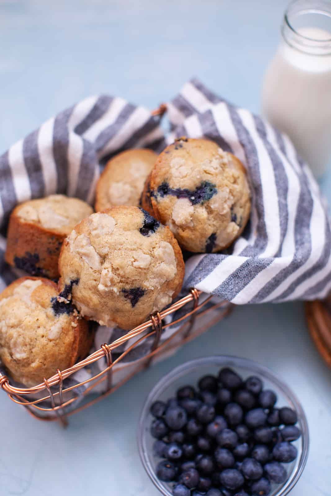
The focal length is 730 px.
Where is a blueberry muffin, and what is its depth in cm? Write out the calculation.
Location: (120, 267)
Edges: (59, 267), (183, 266)
Apparent size = √((183 − 59)² + (267 − 266)²) = 124 px
Actual size ≈ 7.3 cm
Distance = focal length × actual size / apparent size = 730 × 7.3 / 124 = 43.0 cm
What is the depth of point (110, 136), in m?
0.523
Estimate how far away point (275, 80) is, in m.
0.528
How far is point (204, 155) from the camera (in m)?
0.453
